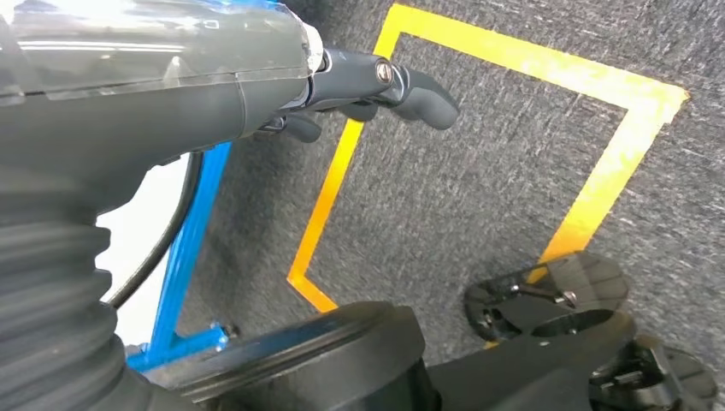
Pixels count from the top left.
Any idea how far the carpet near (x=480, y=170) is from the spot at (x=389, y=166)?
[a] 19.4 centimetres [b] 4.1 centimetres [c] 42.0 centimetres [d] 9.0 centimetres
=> a
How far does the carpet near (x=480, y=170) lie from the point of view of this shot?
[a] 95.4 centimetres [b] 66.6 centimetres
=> b
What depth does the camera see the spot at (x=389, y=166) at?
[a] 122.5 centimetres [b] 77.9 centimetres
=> b
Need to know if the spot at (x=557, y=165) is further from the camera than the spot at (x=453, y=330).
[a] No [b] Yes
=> a
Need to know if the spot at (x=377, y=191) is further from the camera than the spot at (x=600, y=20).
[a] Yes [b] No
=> a
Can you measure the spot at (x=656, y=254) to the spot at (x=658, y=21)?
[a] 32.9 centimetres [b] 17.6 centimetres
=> a
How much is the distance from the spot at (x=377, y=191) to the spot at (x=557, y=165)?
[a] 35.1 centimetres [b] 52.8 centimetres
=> a
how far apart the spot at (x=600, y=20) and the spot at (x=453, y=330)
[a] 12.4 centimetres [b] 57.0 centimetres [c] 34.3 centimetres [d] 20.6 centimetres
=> b
